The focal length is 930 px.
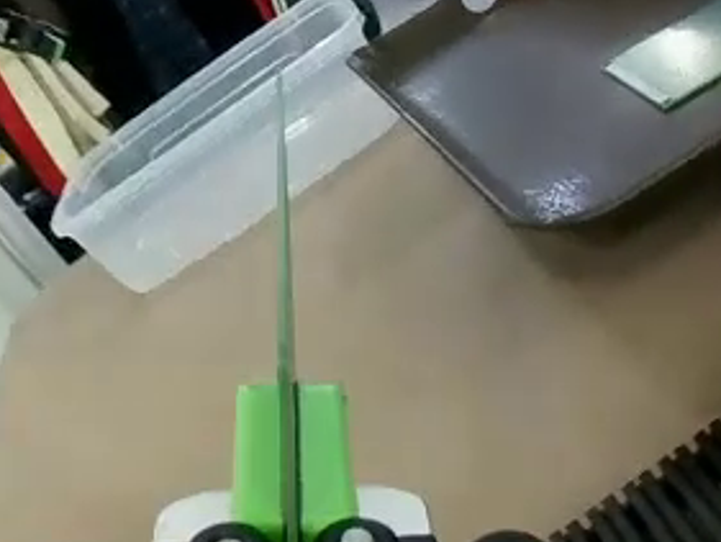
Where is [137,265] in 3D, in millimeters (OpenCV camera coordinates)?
(-194, -3, 795)

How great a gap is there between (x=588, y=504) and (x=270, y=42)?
0.661 m

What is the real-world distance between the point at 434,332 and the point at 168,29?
1474 mm

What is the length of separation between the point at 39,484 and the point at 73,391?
112 millimetres

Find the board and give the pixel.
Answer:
(283, 240)

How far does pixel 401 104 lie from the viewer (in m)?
0.590

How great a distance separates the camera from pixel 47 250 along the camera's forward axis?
2333 millimetres

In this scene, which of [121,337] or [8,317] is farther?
[8,317]

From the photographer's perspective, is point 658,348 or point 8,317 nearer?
point 658,348

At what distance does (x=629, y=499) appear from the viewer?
33.2 cm

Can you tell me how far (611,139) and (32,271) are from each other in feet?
6.391

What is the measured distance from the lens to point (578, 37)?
1.792 ft

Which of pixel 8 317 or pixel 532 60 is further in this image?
pixel 8 317

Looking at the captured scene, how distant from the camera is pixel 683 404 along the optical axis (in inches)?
14.51

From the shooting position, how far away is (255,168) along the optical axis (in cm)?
76.9

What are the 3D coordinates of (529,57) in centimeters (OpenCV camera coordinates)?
(10.7, -13.1, 56.4)

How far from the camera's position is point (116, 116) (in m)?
1.985

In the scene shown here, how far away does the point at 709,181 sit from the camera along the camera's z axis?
0.474 meters
